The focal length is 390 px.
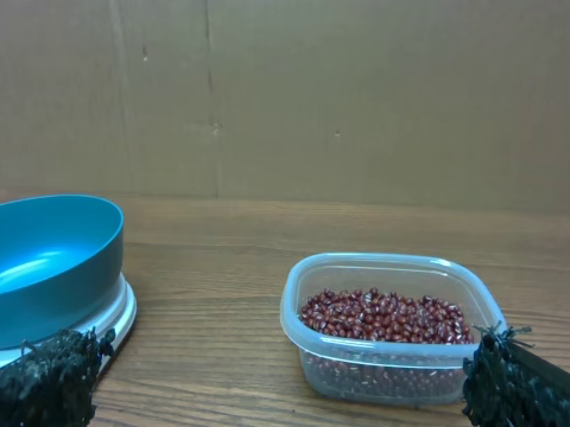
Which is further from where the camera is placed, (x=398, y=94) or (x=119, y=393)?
(x=398, y=94)

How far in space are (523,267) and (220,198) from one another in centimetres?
44.8

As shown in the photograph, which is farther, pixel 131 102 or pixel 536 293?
pixel 131 102

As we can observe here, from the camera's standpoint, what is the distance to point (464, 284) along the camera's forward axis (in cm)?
31.8

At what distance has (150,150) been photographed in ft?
2.07

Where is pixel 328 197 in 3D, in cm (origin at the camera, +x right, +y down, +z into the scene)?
(7.1, -2.6, 63.0)

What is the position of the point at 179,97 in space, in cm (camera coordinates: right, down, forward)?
(-16.1, -17.8, 59.1)

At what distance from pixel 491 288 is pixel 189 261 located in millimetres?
349

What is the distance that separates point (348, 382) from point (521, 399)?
0.702 ft

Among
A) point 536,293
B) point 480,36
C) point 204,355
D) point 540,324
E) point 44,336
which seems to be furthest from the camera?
point 480,36

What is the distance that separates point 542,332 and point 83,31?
2.275ft

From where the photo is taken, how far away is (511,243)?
1.667ft

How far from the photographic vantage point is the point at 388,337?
0.948 feet

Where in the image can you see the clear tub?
(304,291)

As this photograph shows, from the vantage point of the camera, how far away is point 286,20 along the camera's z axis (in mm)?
529

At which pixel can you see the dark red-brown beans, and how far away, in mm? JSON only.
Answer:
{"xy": [380, 314], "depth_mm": 314}

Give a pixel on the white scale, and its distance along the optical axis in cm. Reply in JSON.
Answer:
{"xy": [121, 320], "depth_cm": 34.4}

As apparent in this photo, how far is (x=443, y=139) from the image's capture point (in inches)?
22.47

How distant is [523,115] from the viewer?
54.3 centimetres

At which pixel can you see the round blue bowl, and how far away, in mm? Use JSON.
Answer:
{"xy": [19, 261], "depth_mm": 380}

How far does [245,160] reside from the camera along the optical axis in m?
0.62
